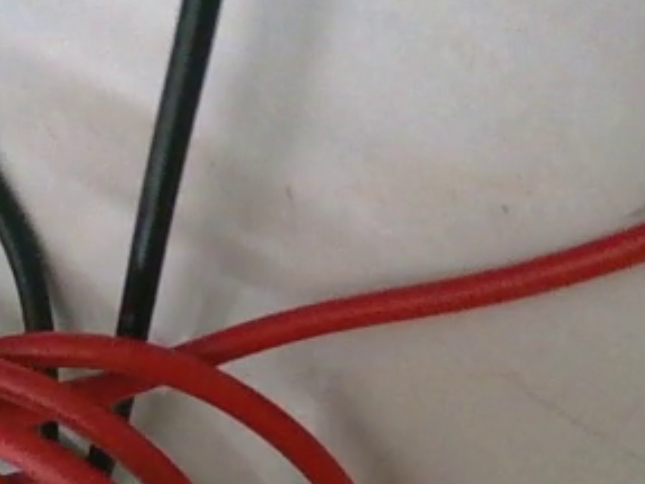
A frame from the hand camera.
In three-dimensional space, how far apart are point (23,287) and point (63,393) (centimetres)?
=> 2.2
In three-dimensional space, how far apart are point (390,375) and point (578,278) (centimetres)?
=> 2.0
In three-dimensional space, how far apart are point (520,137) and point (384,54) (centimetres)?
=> 1.4
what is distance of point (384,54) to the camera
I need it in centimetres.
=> 7.8
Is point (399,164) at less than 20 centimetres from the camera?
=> yes
